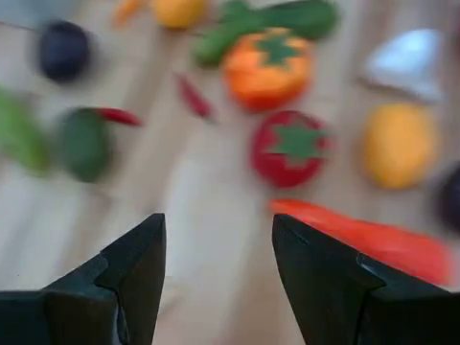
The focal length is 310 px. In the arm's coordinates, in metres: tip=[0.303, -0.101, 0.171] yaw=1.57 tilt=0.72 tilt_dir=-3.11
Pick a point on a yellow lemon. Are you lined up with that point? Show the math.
Yellow lemon: pixel (402, 137)
Spot straight below the gripper: (209, 269)
Offset right in the image ≈ 0.158 m
Offset up in the image ≈ 0.098 m
Image right, in the arm's axes = (cos(yaw), sin(yaw)) = (cos(1.57), sin(1.57)) = (0.001, 1.000)
Image up, in the arm's axes = (-sin(yaw), cos(yaw)) = (-1.000, 0.001)
Move = offset right × image right + offset up × image up = 0.158 × (0.001, 1.000) + 0.098 × (-1.000, 0.001) = (-0.098, 0.158) m
Goal = tip + move = (0.303, -0.101) + (-0.098, 0.158) = (0.205, 0.057) m
Length of the move = √((-0.098)² + 0.158²) = 0.186 m
Lined up (within 0.02 m)? 0.186 ≥ 0.02, so no
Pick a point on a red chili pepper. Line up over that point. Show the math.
Red chili pepper: pixel (199, 105)
Spot straight below the gripper: (209, 269)
Offset right in the image ≈ -0.007 m
Offset up in the image ≈ 0.162 m
Image right, in the arm's axes = (cos(yaw), sin(yaw)) = (cos(1.57), sin(1.57)) = (0.001, 1.000)
Image up, in the arm's axes = (-sin(yaw), cos(yaw)) = (-1.000, 0.001)
Move = offset right × image right + offset up × image up = -0.007 × (0.001, 1.000) + 0.162 × (-1.000, 0.001) = (-0.162, -0.007) m
Goal = tip + move = (0.303, -0.101) + (-0.162, -0.007) = (0.141, -0.108) m
Length of the move = √((-0.162)² + (-0.007)²) = 0.162 m
Lined up before moving (within 0.02 m)? 0.162 ≥ 0.02, so no
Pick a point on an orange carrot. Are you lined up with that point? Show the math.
Orange carrot: pixel (408, 250)
Spot straight below the gripper: (209, 269)
Offset right in the image ≈ 0.152 m
Offset up in the image ≈ 0.010 m
Image right, in the arm's axes = (cos(yaw), sin(yaw)) = (cos(1.57), sin(1.57)) = (0.001, 1.000)
Image up, in the arm's axes = (-sin(yaw), cos(yaw)) = (-1.000, 0.001)
Move = offset right × image right + offset up × image up = 0.152 × (0.001, 1.000) + 0.010 × (-1.000, 0.001) = (-0.010, 0.152) m
Goal = tip + move = (0.303, -0.101) + (-0.010, 0.152) = (0.293, 0.051) m
Length of the move = √((-0.010)² + 0.152²) = 0.152 m
Lined up (within 0.02 m)? 0.152 ≥ 0.02, so no
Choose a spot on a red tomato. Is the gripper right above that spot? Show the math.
Red tomato: pixel (290, 143)
Spot straight below the gripper: (209, 269)
Offset right in the image ≈ 0.064 m
Offset up in the image ≈ 0.090 m
Image right, in the arm's axes = (cos(yaw), sin(yaw)) = (cos(1.57), sin(1.57)) = (0.001, 1.000)
Image up, in the arm's axes = (-sin(yaw), cos(yaw)) = (-1.000, 0.001)
Move = offset right × image right + offset up × image up = 0.064 × (0.001, 1.000) + 0.090 × (-1.000, 0.001) = (-0.090, 0.064) m
Goal = tip + move = (0.303, -0.101) + (-0.090, 0.064) = (0.213, -0.037) m
Length of the move = √((-0.090)² + 0.064²) = 0.110 m
Lined up (within 0.02 m)? 0.110 ≥ 0.02, so no
